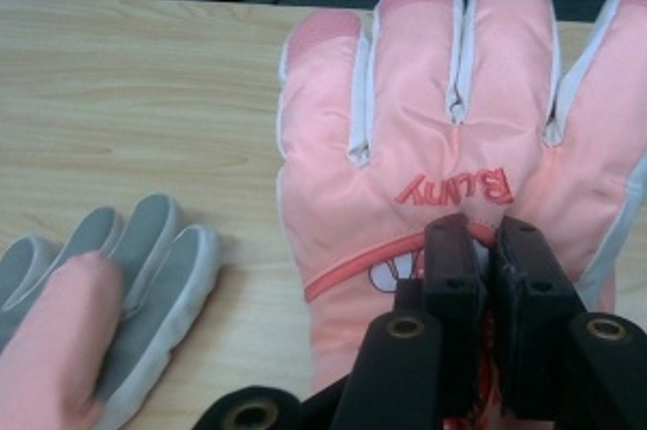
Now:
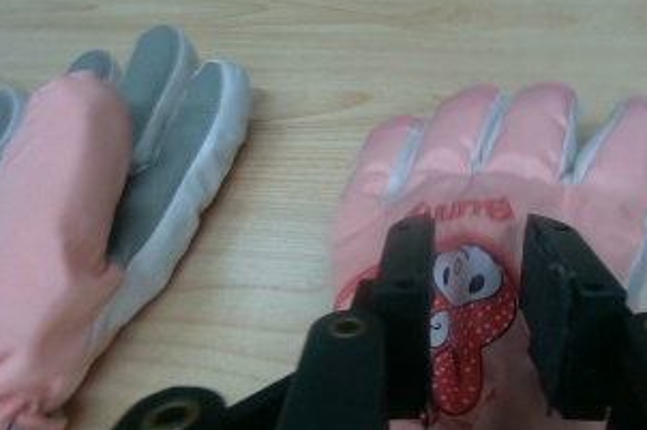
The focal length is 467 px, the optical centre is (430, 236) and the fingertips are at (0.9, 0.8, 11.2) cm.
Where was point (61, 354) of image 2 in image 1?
out of view
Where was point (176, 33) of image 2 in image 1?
[168, 200]
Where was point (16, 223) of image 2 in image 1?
[28, 379]
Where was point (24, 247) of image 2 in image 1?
[32, 398]
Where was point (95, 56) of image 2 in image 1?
[103, 212]
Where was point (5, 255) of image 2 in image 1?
[17, 405]
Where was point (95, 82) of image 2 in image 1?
[99, 261]
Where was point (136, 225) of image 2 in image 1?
[118, 365]
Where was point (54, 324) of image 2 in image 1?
out of view
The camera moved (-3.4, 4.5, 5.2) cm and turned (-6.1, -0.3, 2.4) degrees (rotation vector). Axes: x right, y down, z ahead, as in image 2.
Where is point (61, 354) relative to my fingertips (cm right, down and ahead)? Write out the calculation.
In image 1: out of view, so can't triangulate
Depth by eye ≈ 13.1 cm
Right of the camera = (x − centre x) × depth ÷ focal length = (61 − 430) × 13.1 ÷ 467 = -10.4 cm
Down from the camera = (y − centre y) × depth ÷ focal length = (354 − 236) × 13.1 ÷ 467 = 3.3 cm
From the fingertips = (right, down, depth) − fingertips = (-10.4, 3.3, 13.1) − (0.9, 0.8, 11.2) = (-11.3, 2.5, 1.9) cm
Would the fingertips close on that exact spot? no
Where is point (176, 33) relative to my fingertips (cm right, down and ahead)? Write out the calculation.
In image 1: (168, 200)
Lens distortion: small
Corrected for the turn = (168, 200) rotated by (6.1, 0.3, -2.4) degrees = (166, 161)
Parallax in y = 161 − 33 = 128 px
Pixels from centre = 161 − 236 = -75 px
Depth = (focal length × move down − pixels from centre × move ahead) ÷ parallax = (467 × 4.5 − (-75) × 5.2) ÷ 128 = (2101.5 − (-390)) ÷ 128 = 2491.5 ÷ 128 = 19.5 cm
Right of the camera ≈ -10.7 cm
Down from the camera ≈ -8.6 cm
From the fingertips = (right, down, depth) − fingertips = (-10.7, -8.6, 19.5) − (0.9, 0.8, 11.2) = (-11.6, -9.4, 8.3) cm
Would the fingertips close on that exact spot? no
